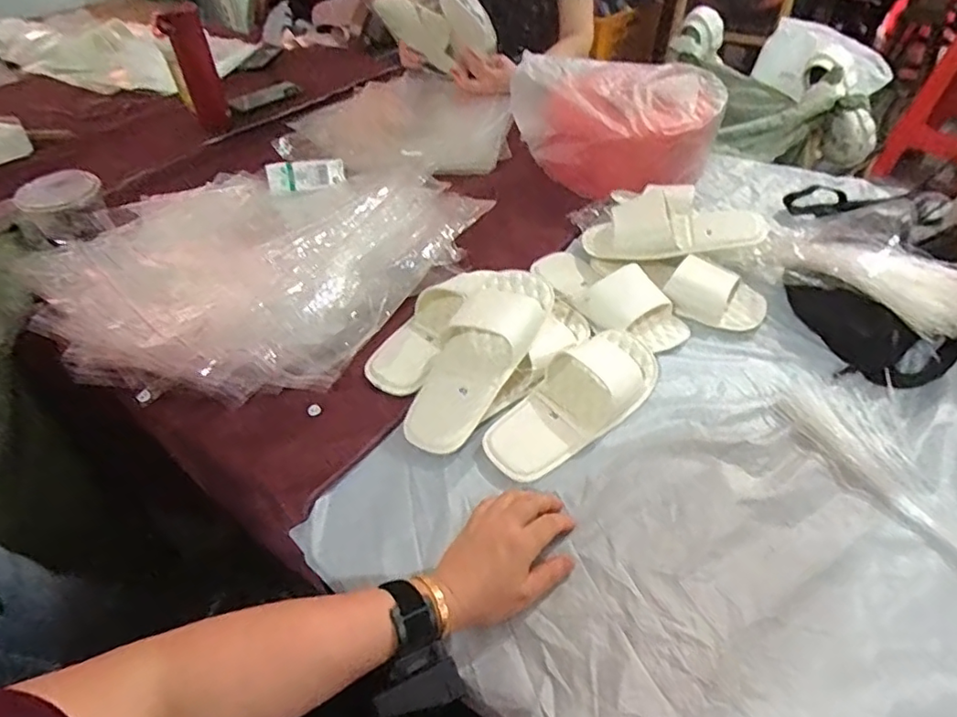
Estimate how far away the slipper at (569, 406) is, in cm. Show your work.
Edge pixels: (495, 466), (642, 342)
Physical size parallel to the image plane ~ 21.3 cm
Size in the image = sqrt((642 - 495)**2 + (466 - 342)**2) = 192 px
Focal length ~ 590 px
Depth = focal length * physical size / size in the image = 590 * 21.3 / 192 = 65.5 cm
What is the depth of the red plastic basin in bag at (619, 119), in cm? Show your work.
Edge pixels: (510, 107), (722, 119)
Physical size parallel to the image plane ~ 36.5 cm
Size in the image = sqrt((722 - 510)**2 + (119 - 107)**2) = 212 px
Depth = focal length * physical size / size in the image = 590 * 36.5 / 212 = 101.6 cm
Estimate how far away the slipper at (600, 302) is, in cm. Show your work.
Edge pixels: (556, 252), (668, 351)
Physical size parallel to the image plane ~ 19.2 cm
Size in the image = sqrt((668 - 556)**2 + (351 - 252)**2) = 149 px
Depth = focal length * physical size / size in the image = 590 * 19.2 / 149 = 76.0 cm
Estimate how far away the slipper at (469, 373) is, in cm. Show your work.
Edge pixels: (530, 273), (414, 446)
Physical size parallel to the image plane ~ 23.5 cm
Size in the image = sqrt((530 - 414)**2 + (446 - 273)**2) = 208 px
Depth = focal length * physical size / size in the image = 590 * 23.5 / 208 = 66.7 cm
